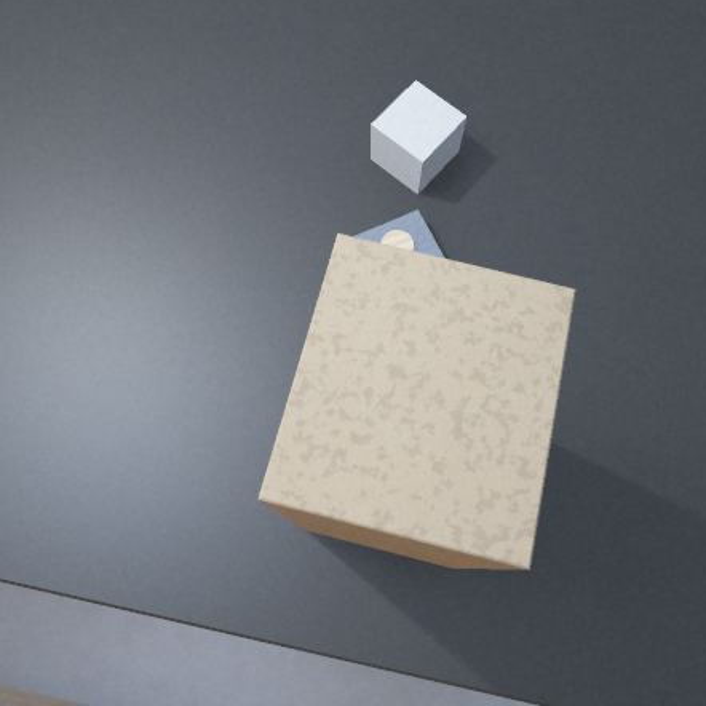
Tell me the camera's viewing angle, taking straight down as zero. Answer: 17°.
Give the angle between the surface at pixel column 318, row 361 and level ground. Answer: 0°.
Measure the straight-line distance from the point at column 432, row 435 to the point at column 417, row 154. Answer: 28.7cm.
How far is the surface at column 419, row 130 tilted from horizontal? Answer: 0°.
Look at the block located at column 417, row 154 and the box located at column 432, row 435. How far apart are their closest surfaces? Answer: 15.1cm.
